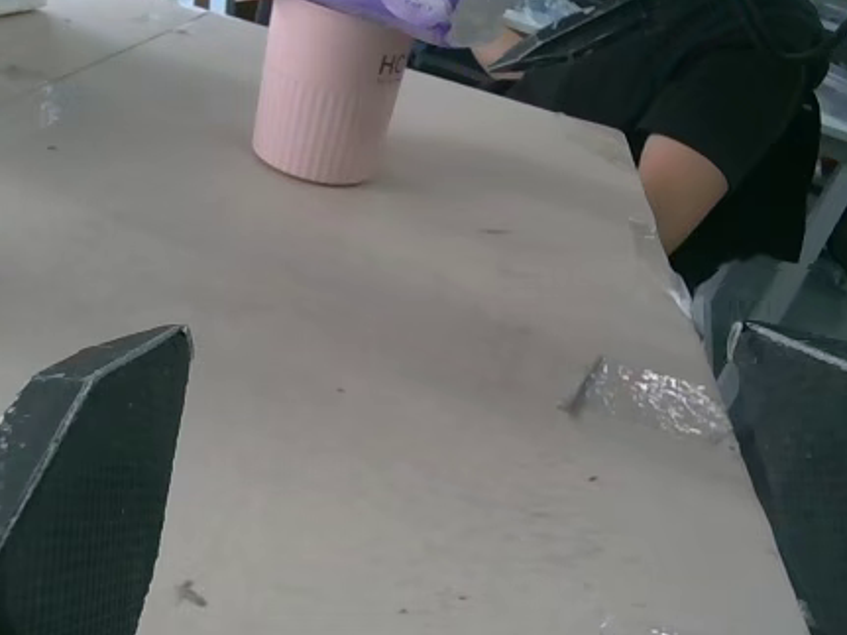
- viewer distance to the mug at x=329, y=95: 40.5cm
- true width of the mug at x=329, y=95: 7.3cm
